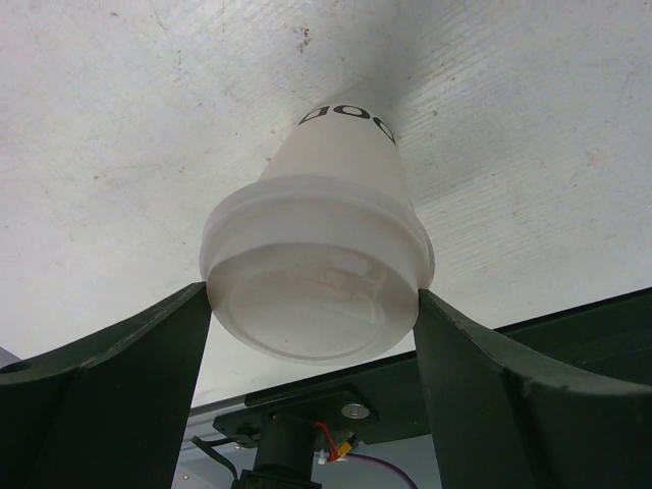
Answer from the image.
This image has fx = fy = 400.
> Find the true width of the white lid. (Unit: m) Roughly is fine.
0.08 m
> How much distance separates the camera from the white lid in m? Roughly is fine.
0.12 m
